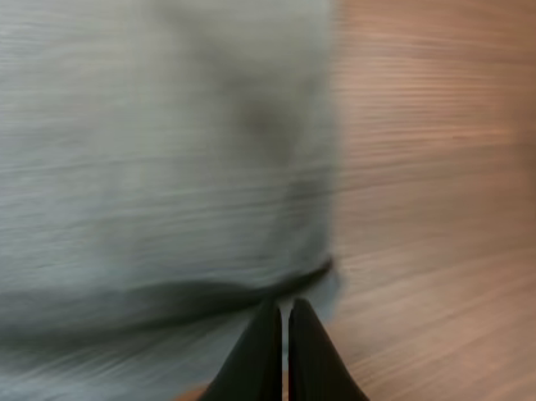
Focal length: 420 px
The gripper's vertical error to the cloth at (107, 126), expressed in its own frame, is 1 inch up.
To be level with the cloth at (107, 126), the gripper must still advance 3 inches.
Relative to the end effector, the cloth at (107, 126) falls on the left.
